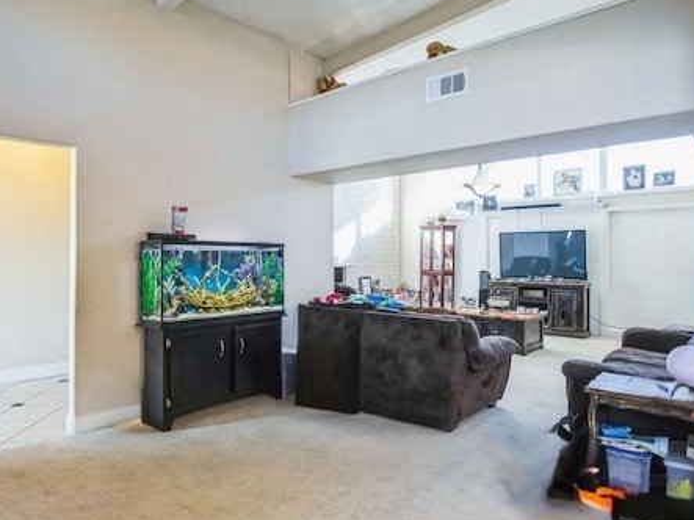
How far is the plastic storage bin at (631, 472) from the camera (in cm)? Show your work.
Opposite edges: (628, 449), (628, 493)
Actual size ≈ 21.7 cm
Size in pixels = 493 − 449 = 44 px
Focal length ≈ 490 px
Depth = focal length × actual size ÷ size in pixels = 490 × 21.7 ÷ 44 = 241.7 cm
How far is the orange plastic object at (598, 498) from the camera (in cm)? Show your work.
Opposite edges: (577, 488), (624, 498)
Actual size ≈ 23.7 cm
Size in pixels = √((624 − 577)² + (498 − 488)²) = 48 px
Depth = focal length × actual size ÷ size in pixels = 490 × 23.7 ÷ 48 = 241.9 cm
